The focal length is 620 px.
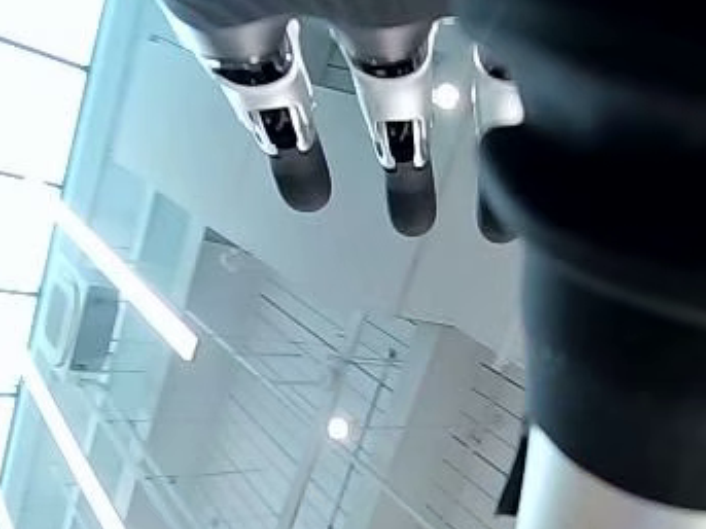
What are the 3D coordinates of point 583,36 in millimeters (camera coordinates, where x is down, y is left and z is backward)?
(-17, -17, -47)

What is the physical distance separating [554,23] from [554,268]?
21mm

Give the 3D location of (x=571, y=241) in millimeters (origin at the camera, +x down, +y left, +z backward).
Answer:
(-2, -19, -52)

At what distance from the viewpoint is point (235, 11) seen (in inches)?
3.04

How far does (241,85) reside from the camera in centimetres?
11.0

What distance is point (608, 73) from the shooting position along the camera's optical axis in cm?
4.6

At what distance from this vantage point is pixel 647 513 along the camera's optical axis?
0.265 feet

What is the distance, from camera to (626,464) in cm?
6.4

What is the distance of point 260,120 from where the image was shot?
12.5cm

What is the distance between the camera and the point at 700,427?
55 millimetres

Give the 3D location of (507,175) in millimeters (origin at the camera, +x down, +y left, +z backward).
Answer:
(-8, -14, -57)

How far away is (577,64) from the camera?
0.158ft

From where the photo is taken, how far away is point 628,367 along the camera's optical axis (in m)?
0.056
